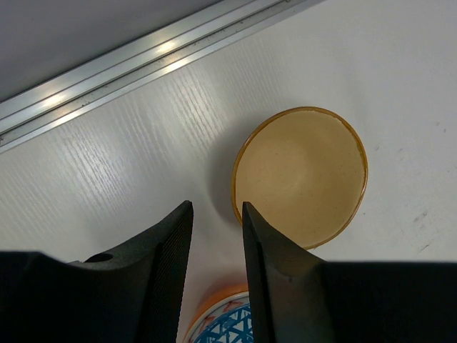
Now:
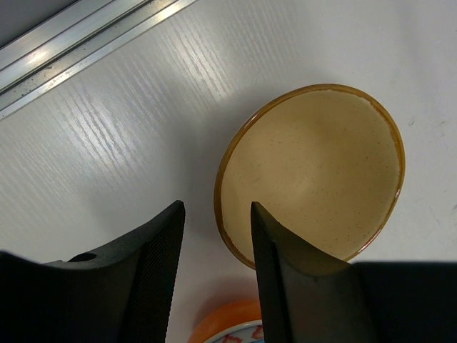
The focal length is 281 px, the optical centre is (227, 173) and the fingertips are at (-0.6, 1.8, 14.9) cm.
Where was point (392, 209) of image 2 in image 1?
[360, 202]
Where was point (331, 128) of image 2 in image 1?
[315, 143]
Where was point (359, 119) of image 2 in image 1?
[335, 135]
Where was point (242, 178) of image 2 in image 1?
[248, 179]
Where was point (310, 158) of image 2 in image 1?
[299, 167]
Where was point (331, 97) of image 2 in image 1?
[314, 117]
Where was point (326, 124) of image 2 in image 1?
[311, 140]
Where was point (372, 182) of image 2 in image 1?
[345, 183]
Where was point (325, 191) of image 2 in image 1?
[311, 193]
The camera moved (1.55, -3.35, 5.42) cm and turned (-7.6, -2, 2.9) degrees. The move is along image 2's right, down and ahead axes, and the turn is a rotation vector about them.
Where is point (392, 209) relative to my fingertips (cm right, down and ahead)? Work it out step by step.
Same point in image 1: (360, 202)
Lens distortion: small
With the camera's turn undone = (360, 202) rotated by (7.6, 2, -2.9) degrees = (372, 158)
Shift in y = 158 - 209 = -51 px
Pixels from centre = 158 - 173 = -15 px
Depth = (focal length * move down - pixels from centre * move ahead) / shift = (281 * (-3.35) - (-15) * 5.42) / (-51) = (-941.35 - (-81.3)) / (-51) = -860.05 / (-51) = 16.9 cm
Right of the camera ≈ 10.1 cm
Down from the camera ≈ 2.2 cm
From the fingertips = (right, down, depth) - fingertips = (10.1, 2.2, 16.9) - (-0.6, 1.8, 14.9) = (10.7, 0.4, 2.0) cm
Between the fingers? no
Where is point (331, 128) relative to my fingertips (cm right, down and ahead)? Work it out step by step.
Same point in image 1: (315, 143)
Lens distortion: small
With the camera's turn undone = (315, 143) rotated by (7.6, 2, -2.9) degrees = (326, 99)
Shift in y = 99 - 128 = -29 px
Pixels from centre = 99 - 173 = -74 px
Depth = (focal length * move down - pixels from centre * move ahead) / shift = (281 * (-3.35) - (-74) * 5.42) / (-29) = (-941.35 - (-401.08)) / (-29) = -540.27 / (-29) = 18.6 cm
Right of the camera = (x - centre x) * depth / focal length = (331 - 227) * 18.6 / 281 = 6.9 cm
Down from the camera = (y - centre y) * depth / focal length = (128 - 173) * 18.6 / 281 = -3.0 cm
From the fingertips = (right, down, depth) - fingertips = (6.9, -3.0, 18.6) - (-0.6, 1.8, 14.9) = (7.5, -4.8, 3.7) cm
Between the fingers? no
